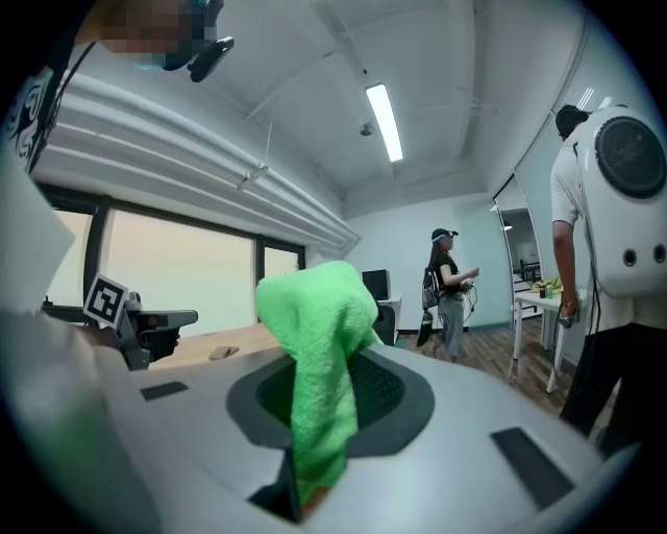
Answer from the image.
distance the point at (372, 281) and the point at (290, 267)
Give it in centimeters.

142 centimetres

Give the depth of the point at (240, 170) relative to the camera. Give it in centimeters.

113 centimetres

Who's farther from the camera here, the point at (372, 281) or the point at (354, 204)?

the point at (354, 204)

ok so the point at (290, 267) and the point at (373, 265), which one is further away from the camera in this shot

the point at (373, 265)

Find the depth of the point at (463, 160). Give it in centimeters.

217 centimetres

the depth at the point at (472, 261) in centimeters?

228 centimetres

